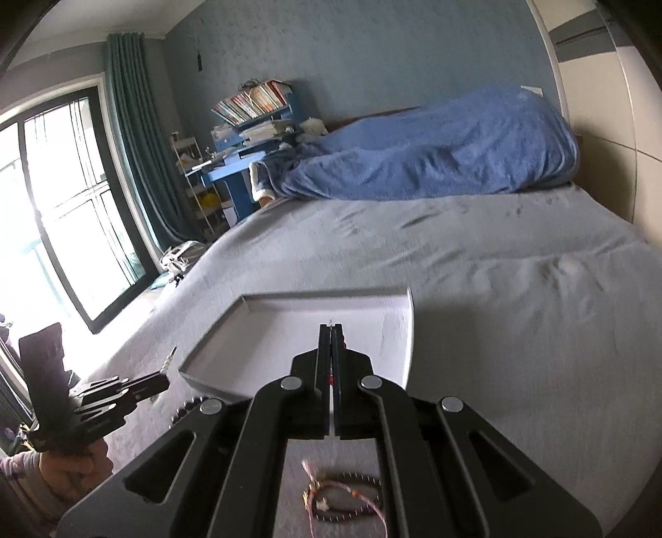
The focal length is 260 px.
- Which one's nearer, the spot at 360,323 or the spot at 223,194?
- The spot at 360,323, it seems.
- I need to know if the spot at 306,262 is closer than 20 centimetres to the camera. (yes/no)
- no
- Quick one: depth of the spot at 124,234 in cm?
- About 165.3 centimetres.
